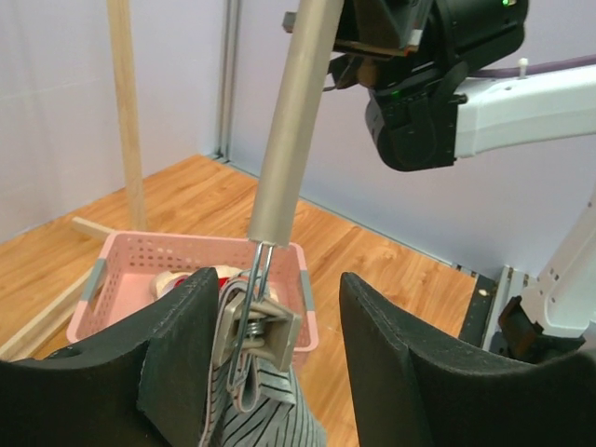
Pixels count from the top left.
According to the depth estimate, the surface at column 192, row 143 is 0.981 metres from the camera.
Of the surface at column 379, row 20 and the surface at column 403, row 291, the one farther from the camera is the surface at column 403, row 291.
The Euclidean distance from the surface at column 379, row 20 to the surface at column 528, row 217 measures 0.715 metres.
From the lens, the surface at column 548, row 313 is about 0.473 metres away.
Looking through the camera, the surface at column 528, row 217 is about 0.784 metres away.
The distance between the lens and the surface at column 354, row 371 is 0.117 metres.
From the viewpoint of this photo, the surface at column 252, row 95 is 0.969 metres away.
